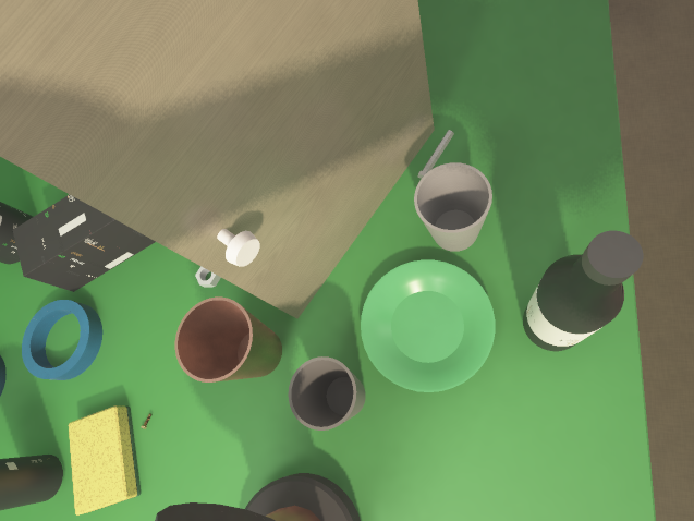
I'd like to know the distance between the bottle at (582, 291) and the hex key at (436, 154). In inches, please. Reply in plain English.
Answer: About 12 inches apart.
Which of the two, the point at (96, 417) or the bottle at (582, 291), is further from the camera? Reply in plain English.
Answer: It's the point at (96, 417).
For this photo, is the point at (673, 421) or the plate at (427, 326) closer to the camera? Reply in plain English.
Answer: the plate at (427, 326)
Which is closer: the cup at (224, 342), the point at (179, 146)? Reply in plain English.
Answer: It looks like the point at (179, 146) is nearer.
